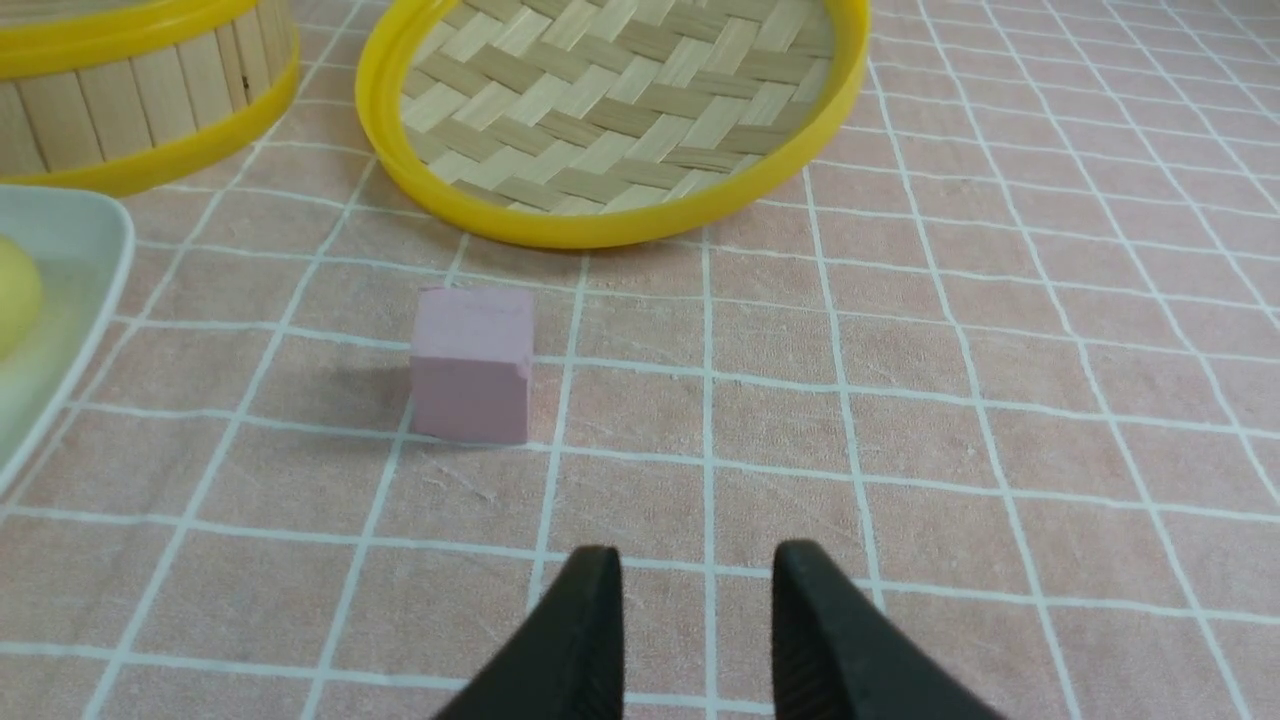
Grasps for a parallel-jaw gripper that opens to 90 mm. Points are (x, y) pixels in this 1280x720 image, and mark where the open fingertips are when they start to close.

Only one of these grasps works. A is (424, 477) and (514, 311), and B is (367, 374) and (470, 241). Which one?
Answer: A

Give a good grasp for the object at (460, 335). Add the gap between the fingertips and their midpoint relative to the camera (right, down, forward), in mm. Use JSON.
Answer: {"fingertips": [[386, 383], [567, 393]], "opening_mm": 56, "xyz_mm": [-57, 4, 285]}

